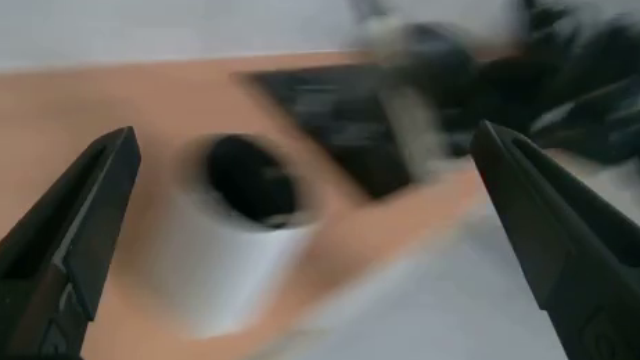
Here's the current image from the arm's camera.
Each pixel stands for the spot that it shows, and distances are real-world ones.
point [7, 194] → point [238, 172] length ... 31.5 centimetres
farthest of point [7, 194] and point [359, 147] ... Point [359, 147]
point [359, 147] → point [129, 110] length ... 52.2 centimetres
